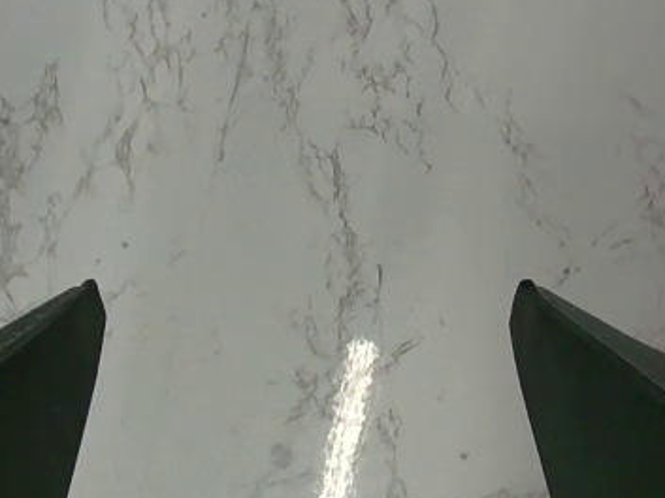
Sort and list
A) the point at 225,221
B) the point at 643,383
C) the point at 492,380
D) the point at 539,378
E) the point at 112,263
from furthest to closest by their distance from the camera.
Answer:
the point at 112,263, the point at 225,221, the point at 492,380, the point at 539,378, the point at 643,383

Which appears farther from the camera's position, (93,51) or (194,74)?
(93,51)

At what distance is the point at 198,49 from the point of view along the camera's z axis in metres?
0.449

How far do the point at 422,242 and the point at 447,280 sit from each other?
0.076ft

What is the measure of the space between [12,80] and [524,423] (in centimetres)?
41.0

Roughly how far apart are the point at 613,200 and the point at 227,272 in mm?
209

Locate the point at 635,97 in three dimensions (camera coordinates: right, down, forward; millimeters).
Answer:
(142, -71, 344)

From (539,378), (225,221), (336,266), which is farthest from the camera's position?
(225,221)

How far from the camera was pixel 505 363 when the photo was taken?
1.161ft

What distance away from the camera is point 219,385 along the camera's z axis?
16.28 inches

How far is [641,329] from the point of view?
333 mm

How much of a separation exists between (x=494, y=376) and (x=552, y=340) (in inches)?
9.16

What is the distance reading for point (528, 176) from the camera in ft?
1.182

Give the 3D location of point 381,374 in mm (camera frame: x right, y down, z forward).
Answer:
(24, 63, 377)

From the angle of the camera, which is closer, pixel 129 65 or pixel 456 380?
pixel 456 380

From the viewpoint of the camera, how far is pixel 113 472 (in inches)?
17.11

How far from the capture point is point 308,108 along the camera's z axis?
413mm

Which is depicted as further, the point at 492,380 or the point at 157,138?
the point at 157,138

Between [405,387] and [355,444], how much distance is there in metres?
0.039

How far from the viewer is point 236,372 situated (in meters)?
0.411

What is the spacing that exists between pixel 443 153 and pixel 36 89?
29.6 cm

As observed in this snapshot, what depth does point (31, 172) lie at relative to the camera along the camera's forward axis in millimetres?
492

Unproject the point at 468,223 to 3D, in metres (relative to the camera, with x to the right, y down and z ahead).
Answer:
(0.067, -0.013, 0.369)
